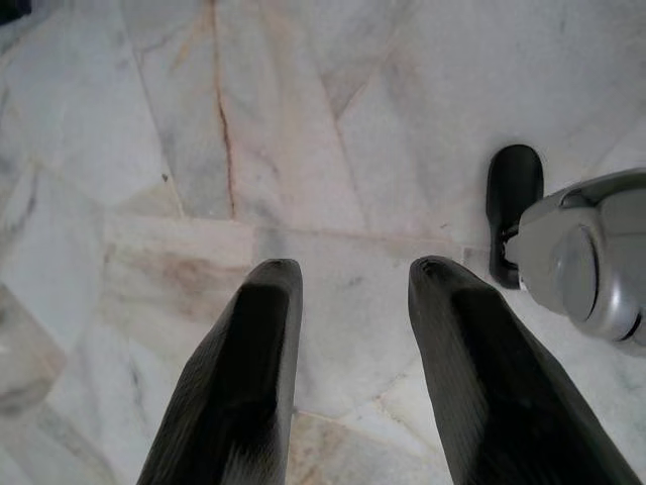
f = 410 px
> does the camera sit more than 40 cm from the spot at pixel 27,254
Write 1 for yes and 0 for no.
1
> Which one is closer up, the spot at pixel 502,39 or the spot at pixel 171,51?
The spot at pixel 502,39.
> Estimate how far the spot at pixel 140,255 lies from the spot at pixel 213,233 in the physical scene. Roughly is fine.
18 cm.
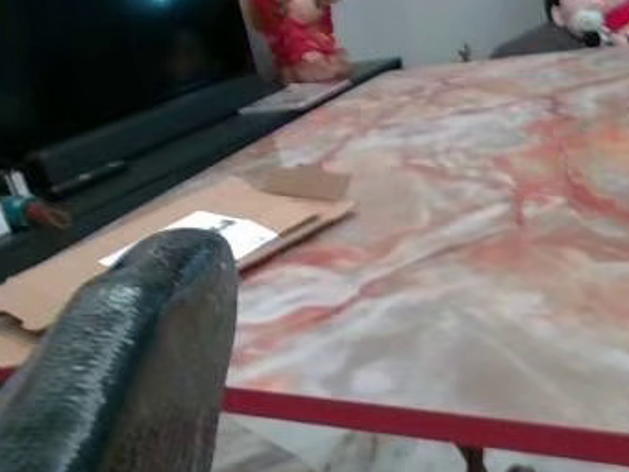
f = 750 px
> does the camera sit more than 80 cm from the spot at pixel 585,385
Write 1 for yes and 0 for no.
0
> Which one is closer up, the spot at pixel 555,321 or the spot at pixel 605,191?
The spot at pixel 555,321.
> Estimate how far the spot at pixel 480,330 lies from the spot at pixel 555,321 in the physical scene. Roughly is fine.
4 cm.
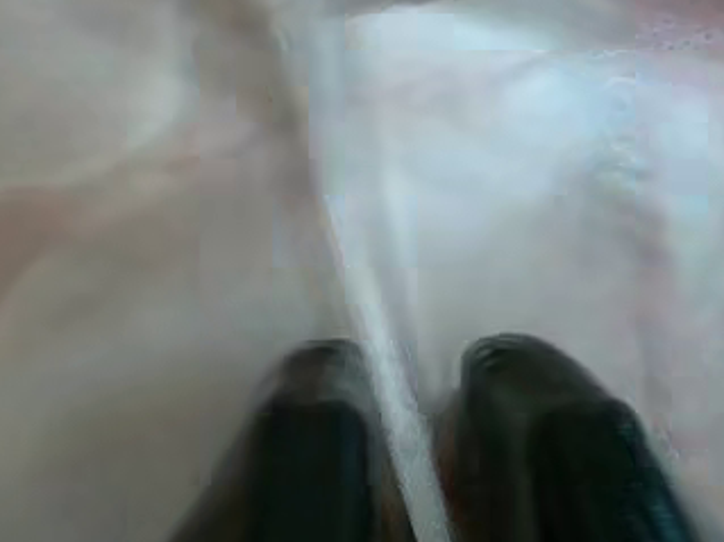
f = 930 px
> does the camera sit more than 20 cm from the spot at pixel 114,62
Write 1 for yes and 0 for no.
0
> Which one is closer up, the spot at pixel 246,436 or the spot at pixel 232,87?
The spot at pixel 246,436.
> Estimate how far the spot at pixel 114,62 lies from the spot at pixel 198,522 in the physical scene. Roughly is fine.
7 cm.
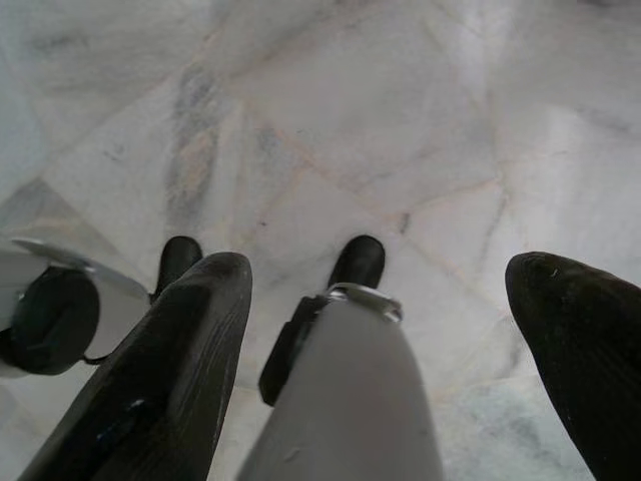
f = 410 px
> does the camera sit more than 50 cm from the spot at pixel 81,125
Write 1 for yes and 0 for no.
1
> Estimate how far the spot at pixel 352,103 lies from the spot at pixel 546,196 in the physical scene. Roughly is fine.
33 cm.
